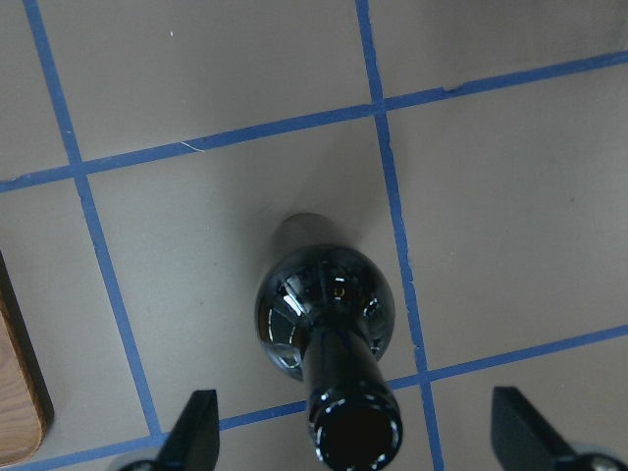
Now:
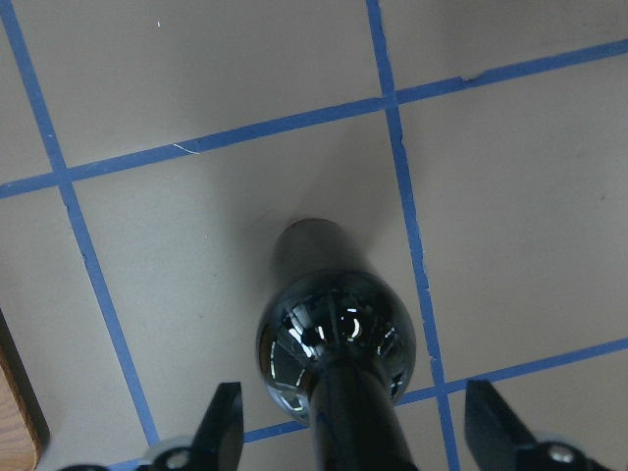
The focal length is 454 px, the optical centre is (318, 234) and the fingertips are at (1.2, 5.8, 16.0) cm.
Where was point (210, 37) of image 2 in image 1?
[216, 46]
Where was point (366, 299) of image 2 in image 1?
[353, 271]
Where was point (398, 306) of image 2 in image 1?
[382, 281]
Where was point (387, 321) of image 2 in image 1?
[370, 292]
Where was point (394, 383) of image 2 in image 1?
[373, 346]
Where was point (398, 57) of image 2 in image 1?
[387, 68]
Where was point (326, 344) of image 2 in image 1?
[314, 301]
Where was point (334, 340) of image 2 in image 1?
[322, 298]
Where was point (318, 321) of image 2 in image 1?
[309, 287]
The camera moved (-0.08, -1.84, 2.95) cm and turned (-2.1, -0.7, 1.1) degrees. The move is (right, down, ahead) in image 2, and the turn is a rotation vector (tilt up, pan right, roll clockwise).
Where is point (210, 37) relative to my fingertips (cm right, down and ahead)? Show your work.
In image 1: (216, 46)
Lens distortion: small
Corrected for the turn = (216, 46) rotated by (2.1, 0.7, -1.1) degrees = (216, 29)
Shift in y = 29 − 37 = -8 px, too small to triangulate
Depth by eye ≈ 31.0 cm
Right of the camera = (x − centre x) × depth ÷ focal length = (210 − 318) × 31.0 ÷ 454 = -7.4 cm
Down from the camera = (y − centre y) × depth ÷ focal length = (37 − 234) × 31.0 ÷ 454 = -13.5 cm
Offset = (right, down, depth) − fingertips = (-7.4, -13.5, 31.0) − (1.2, 5.8, 16.0) = (-8.6, -19.3, 15.0) cm
Between the fingers? no
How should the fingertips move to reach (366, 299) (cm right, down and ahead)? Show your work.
In image 1: (353, 271)
Lens distortion: small
Corrected for the turn = (353, 271) rotated by (2.1, 0.7, -1.1) degrees = (359, 254)
Shift in y = 254 − 299 = -45 px
Pixels from centre = 254 − 234 = 20 px
Depth = (focal length × move down − pixels from centre × move ahead) ÷ shift = (454 × (-1.84) − 20 × 2.95) ÷ (-45) = (-835.36 − 59) ÷ (-45) = -894.36 ÷ (-45) = 19.9 cm
Right of the camera = (x − centre x) × depth ÷ focal length = (366 − 318) × 19.9 ÷ 454 = 2.1 cm
Down from the camera = (y − centre y) × depth ÷ focal length = (299 − 234) × 19.9 ÷ 454 = 2.8 cm
Offset = (right, down, depth) − fingertips = (2.1, 2.8, 19.9) − (1.2, 5.8, 16.0) = (0.9, -3.0, 3.9) cm
Between the fingers? no
